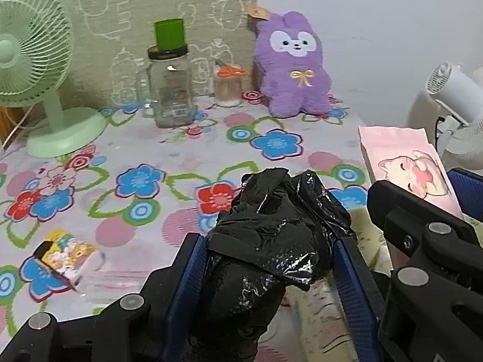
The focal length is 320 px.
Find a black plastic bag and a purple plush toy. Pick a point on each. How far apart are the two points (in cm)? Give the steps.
Black plastic bag: at (271, 242), depth: about 9.7 cm
Purple plush toy: at (288, 48), depth: about 57.4 cm
Difference across the image: about 23.2 cm
Depth difference = 57.4 - 9.7 = 47.7 cm
Distance = sqrt(difference across the image^2 + depth difference^2) = sqrt(23.2^2 + 47.7^2) = 53.0 cm
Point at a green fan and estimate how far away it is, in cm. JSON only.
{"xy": [15, 39], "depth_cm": 32.2}
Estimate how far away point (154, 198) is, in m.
0.396
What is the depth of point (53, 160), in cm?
46.7
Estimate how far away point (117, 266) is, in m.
0.301
